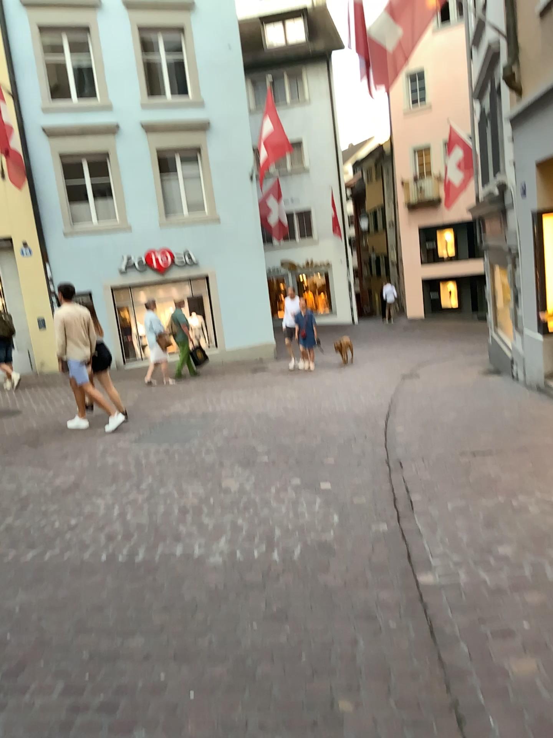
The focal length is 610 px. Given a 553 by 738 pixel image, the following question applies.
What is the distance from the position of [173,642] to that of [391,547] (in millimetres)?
1384

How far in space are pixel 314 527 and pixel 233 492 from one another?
932 millimetres

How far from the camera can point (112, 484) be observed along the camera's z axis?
15.9ft

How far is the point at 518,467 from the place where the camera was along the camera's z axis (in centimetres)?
461

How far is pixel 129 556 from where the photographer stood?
3.46 m

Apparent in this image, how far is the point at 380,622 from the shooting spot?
2.65m

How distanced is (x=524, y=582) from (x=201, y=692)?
1.58 metres

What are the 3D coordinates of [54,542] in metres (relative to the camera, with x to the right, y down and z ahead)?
(-1.34, 1.10, 3.72)

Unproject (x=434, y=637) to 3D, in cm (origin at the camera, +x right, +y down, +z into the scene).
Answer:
(65, 113, 250)

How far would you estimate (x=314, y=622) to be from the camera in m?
2.67

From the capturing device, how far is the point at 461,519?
374 centimetres

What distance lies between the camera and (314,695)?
7.15 ft

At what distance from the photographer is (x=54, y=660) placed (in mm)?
2488

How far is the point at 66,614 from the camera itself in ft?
9.39

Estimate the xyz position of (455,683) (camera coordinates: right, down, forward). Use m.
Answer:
(0.65, 1.16, 2.20)
